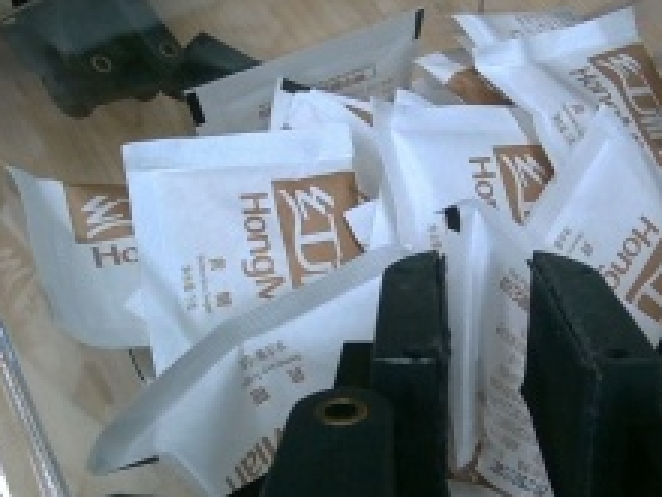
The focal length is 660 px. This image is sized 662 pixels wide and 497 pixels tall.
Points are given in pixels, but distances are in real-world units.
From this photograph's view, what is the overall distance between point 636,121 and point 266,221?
0.093 m

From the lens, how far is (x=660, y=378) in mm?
69

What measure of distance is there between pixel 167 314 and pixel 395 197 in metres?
0.053

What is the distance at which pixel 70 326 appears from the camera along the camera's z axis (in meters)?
0.134

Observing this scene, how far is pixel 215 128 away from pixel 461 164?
0.067 m

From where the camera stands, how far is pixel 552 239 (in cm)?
13.5

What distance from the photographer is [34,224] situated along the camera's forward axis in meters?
0.148

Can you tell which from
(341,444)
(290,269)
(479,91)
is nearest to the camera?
(341,444)

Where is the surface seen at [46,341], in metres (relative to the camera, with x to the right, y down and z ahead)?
(-0.049, 0.017, 0.123)

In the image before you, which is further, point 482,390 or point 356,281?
point 356,281

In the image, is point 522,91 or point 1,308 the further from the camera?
point 522,91

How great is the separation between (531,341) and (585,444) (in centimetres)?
2.3

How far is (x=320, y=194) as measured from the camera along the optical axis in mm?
148

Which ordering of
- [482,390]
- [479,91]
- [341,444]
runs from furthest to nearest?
[479,91], [482,390], [341,444]

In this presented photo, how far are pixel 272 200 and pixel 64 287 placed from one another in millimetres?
45

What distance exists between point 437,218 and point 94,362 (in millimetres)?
73

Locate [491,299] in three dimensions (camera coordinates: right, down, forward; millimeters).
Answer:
(24, 7, 93)

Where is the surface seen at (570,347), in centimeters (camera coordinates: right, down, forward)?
(2.9, 1.2, 7.6)

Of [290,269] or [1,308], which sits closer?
[1,308]

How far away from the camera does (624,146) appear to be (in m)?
0.141

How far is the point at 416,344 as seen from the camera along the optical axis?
75 millimetres

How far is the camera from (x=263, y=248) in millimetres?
142

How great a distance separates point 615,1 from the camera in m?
0.240
